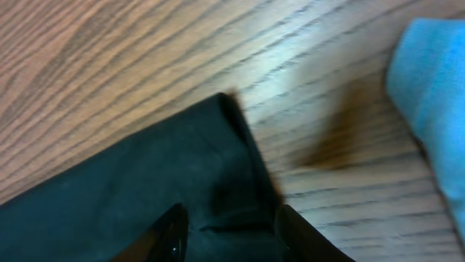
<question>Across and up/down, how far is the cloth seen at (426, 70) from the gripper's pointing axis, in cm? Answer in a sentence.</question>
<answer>It's 6.7 cm right and 5.7 cm up in the gripper's frame.</answer>
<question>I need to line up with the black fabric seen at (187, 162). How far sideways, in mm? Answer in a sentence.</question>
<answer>For the fingers to line up with the black fabric seen at (187, 162), the hand should shift 24 mm left.</answer>
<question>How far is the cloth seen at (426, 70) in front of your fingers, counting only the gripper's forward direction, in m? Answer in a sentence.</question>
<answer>Measured along the approach axis, the fingertips are short of the cloth seen at (426, 70) by 0.010 m.</answer>
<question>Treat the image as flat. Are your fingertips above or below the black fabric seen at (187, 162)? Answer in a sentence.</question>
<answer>In the image, the fingertips are below the black fabric seen at (187, 162).</answer>
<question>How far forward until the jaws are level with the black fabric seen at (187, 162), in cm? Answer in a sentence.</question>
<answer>For the fingertips to be even with the black fabric seen at (187, 162), the arm must advance 4.3 cm.</answer>
